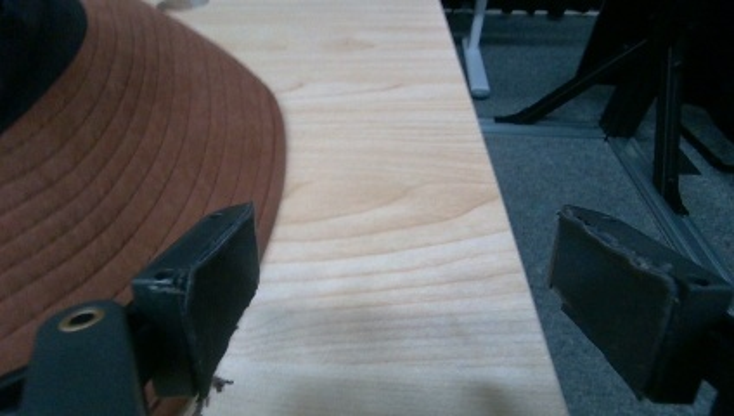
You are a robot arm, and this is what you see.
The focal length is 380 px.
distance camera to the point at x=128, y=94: 0.156 m
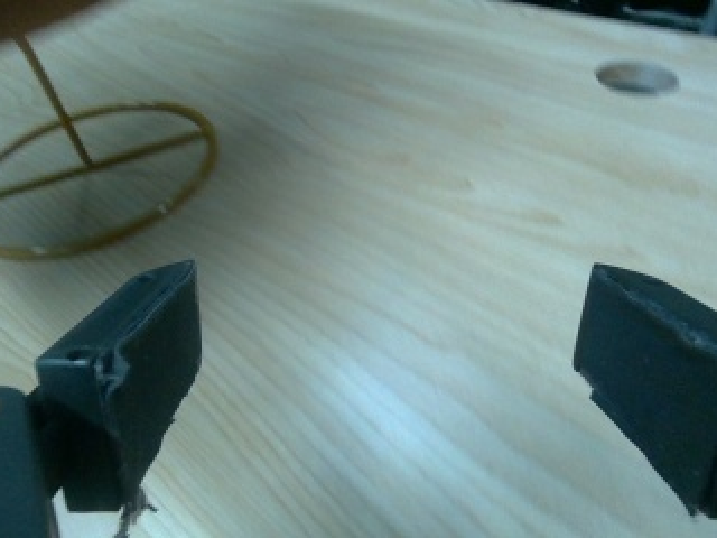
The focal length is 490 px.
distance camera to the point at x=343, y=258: 0.233 m
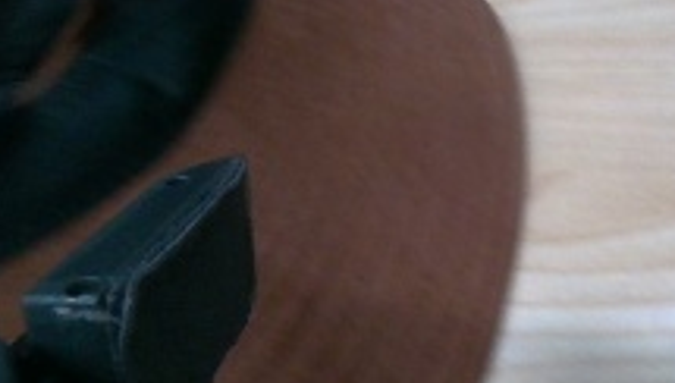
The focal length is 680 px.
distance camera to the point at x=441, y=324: 0.177 m
